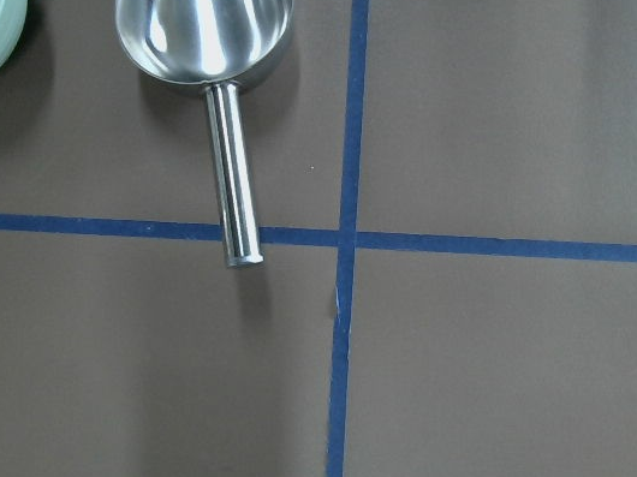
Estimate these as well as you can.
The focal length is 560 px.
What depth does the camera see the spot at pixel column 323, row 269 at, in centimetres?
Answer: about 32.6 centimetres
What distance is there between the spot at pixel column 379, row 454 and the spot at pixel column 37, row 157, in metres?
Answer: about 0.269 metres
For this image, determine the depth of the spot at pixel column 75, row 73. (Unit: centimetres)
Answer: about 33.6 centimetres
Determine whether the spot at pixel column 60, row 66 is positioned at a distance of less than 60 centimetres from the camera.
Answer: yes
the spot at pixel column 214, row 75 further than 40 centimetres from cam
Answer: no
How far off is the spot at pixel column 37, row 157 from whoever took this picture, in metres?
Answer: about 0.336 metres
